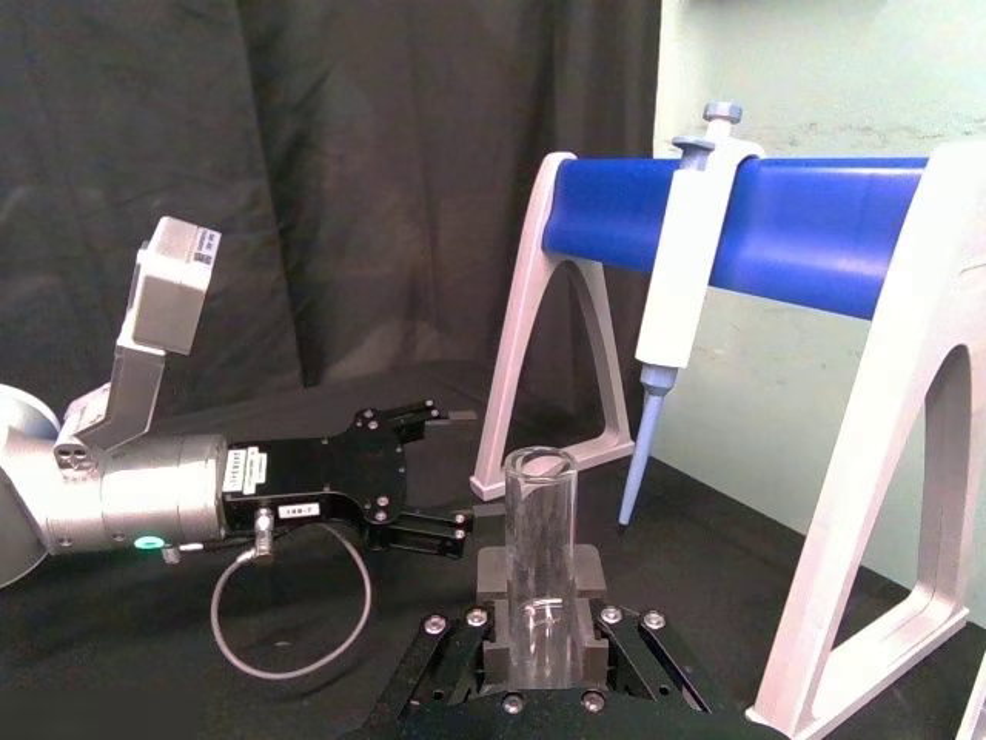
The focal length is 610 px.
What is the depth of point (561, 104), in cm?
75.5
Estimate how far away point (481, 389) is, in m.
0.743
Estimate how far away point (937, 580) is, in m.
0.344
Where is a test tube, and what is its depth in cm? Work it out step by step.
Position in the image: (539, 474)
Edge pixels: (508, 568), (574, 567)
Span in the image = √((574 - 508)² + (568 - 567)²) = 66 px
Actual span ≈ 1.5 cm
Distance from the camera = focal length · actual span / span in the image = 610 · 1.5 / 66 = 13.9 cm
